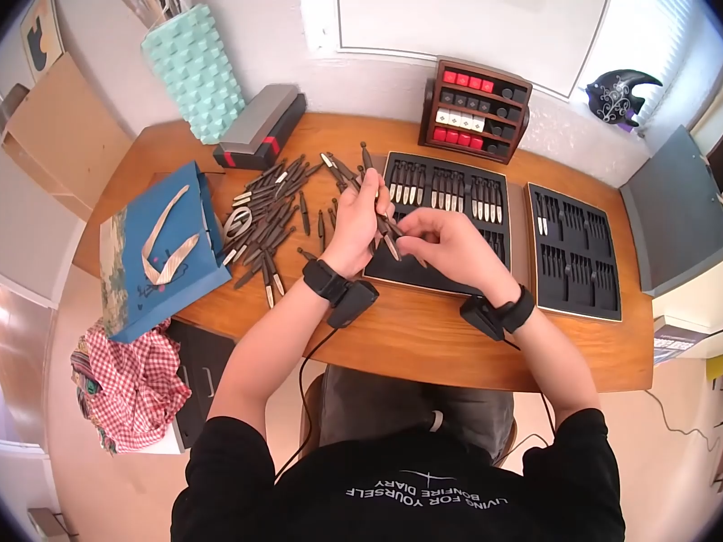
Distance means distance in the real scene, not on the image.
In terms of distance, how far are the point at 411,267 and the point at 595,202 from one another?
0.471 meters

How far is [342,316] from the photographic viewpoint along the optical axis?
34.4cm

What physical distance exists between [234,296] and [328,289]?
0.563ft

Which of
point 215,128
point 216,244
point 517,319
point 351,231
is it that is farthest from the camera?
point 215,128

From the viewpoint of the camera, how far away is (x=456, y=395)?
51.7 centimetres

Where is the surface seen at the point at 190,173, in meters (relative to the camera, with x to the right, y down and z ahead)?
(-0.325, -0.184, 0.433)

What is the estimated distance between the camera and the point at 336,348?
1.215ft

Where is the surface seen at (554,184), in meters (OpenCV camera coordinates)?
(0.403, -0.180, 0.456)

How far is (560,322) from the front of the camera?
0.353m

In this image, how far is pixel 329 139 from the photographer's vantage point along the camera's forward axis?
51.9 cm

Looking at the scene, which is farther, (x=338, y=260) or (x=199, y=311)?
(x=199, y=311)

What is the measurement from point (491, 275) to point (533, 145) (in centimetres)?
42.7

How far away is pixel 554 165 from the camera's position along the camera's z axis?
484mm

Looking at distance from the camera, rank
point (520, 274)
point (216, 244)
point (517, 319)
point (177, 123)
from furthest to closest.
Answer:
point (177, 123) → point (216, 244) → point (520, 274) → point (517, 319)

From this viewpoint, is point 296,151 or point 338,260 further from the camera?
point 296,151

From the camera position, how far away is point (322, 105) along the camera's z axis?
1.819 feet

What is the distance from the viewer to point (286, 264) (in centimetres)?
42.0

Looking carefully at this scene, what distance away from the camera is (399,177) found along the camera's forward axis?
0.451 m

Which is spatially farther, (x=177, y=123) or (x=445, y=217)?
(x=177, y=123)

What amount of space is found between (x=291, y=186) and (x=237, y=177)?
0.403 ft

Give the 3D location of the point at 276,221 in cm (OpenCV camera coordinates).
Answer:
(-14.2, -8.3, 44.6)

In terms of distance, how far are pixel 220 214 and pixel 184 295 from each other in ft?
0.544

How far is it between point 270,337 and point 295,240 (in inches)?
7.06
